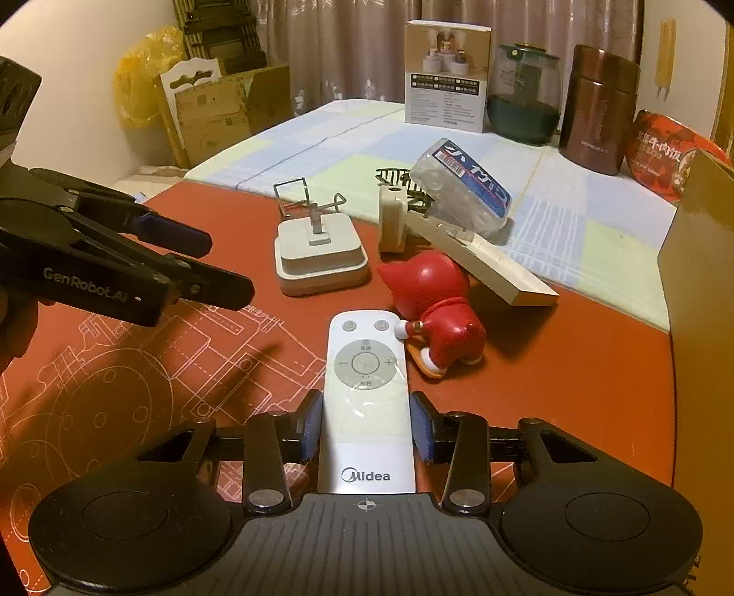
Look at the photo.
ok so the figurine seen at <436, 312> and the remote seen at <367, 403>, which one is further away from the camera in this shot figurine
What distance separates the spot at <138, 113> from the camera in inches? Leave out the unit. 39.8
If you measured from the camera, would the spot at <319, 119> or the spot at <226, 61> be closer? spot at <319, 119>
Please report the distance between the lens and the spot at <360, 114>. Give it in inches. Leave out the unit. 21.8
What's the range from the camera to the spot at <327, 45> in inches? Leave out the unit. 49.0
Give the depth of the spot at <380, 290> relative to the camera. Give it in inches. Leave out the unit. 9.2
